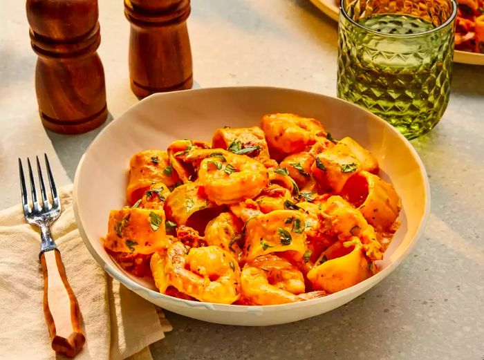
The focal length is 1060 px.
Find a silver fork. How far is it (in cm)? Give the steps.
Position in the image: (52, 266)
Edges: (27, 158), (70, 356)
Size in pixels = sqrt((70 - 27)**2 + (356 - 158)**2) = 203 px
Actual size ~ 12.3 cm
Distance from the camera = focal length * actual size / size in pixels = 1060 * 12.3 / 203 = 64.2 cm
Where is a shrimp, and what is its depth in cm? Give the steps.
Position in the image: (267, 290)
Edges: (240, 283), (324, 295)
Size in pixels = sqrt((324 - 240)**2 + (295 - 283)**2) = 85 px
Actual size ~ 4.8 cm
Distance from the camera = focal length * actual size / size in pixels = 1060 * 4.8 / 85 = 59.9 cm
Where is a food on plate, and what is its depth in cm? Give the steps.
Position in the image: (254, 215)
Edges: (109, 225), (399, 204)
Size in pixels = sqrt((399 - 109)**2 + (225 - 204)**2) = 291 px
Actual size ~ 17.9 cm
Distance from the camera = focal length * actual size / size in pixels = 1060 * 17.9 / 291 = 65.2 cm
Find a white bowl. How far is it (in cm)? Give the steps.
Position in the image: (200, 126)
Edges: (76, 175), (427, 186)
Size in pixels = sqrt((427 - 76)**2 + (186 - 175)**2) = 351 px
Actual size ~ 24.1 cm
Distance from the camera = focal length * actual size / size in pixels = 1060 * 24.1 / 351 = 72.8 cm
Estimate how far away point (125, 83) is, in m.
0.882
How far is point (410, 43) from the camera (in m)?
0.735
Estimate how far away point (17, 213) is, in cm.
72.1
